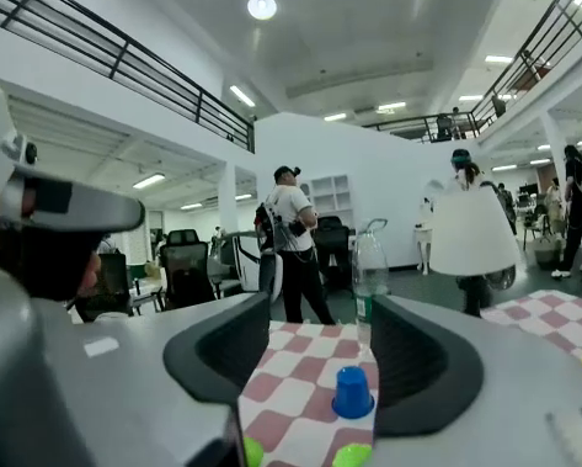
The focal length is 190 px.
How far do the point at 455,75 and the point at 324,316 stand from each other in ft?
19.973

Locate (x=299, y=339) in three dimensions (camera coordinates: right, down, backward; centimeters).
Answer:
(1.8, 30.2, -50.6)

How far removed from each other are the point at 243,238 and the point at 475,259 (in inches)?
93.50

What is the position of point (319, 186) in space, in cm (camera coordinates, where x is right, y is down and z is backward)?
(46.5, -77.9, -300.6)

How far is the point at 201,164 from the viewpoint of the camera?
332.9 centimetres

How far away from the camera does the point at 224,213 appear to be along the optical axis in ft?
9.651

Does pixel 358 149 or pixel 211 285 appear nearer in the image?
pixel 211 285

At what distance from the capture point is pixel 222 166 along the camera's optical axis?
2964 millimetres

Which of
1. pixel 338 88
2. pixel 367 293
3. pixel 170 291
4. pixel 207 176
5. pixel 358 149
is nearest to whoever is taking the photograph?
pixel 367 293

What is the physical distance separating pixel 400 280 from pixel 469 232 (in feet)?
8.309

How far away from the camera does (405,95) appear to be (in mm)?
4475

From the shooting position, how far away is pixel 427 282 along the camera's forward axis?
6.650ft

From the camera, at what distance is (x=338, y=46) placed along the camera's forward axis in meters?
3.087

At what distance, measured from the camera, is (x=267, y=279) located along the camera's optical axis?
1.493 meters

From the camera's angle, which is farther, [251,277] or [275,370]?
[251,277]

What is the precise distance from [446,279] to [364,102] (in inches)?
239.31

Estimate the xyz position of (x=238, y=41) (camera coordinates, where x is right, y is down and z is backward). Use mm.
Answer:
(-1295, -3929, -2684)

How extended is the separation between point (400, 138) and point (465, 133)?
2.701 meters

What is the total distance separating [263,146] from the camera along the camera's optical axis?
11.290 ft

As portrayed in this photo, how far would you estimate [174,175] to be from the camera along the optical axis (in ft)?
12.161

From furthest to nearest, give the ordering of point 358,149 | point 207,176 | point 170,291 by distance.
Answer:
point 207,176 → point 358,149 → point 170,291

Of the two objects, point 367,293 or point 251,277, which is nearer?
point 367,293

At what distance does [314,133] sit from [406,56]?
390.8 cm
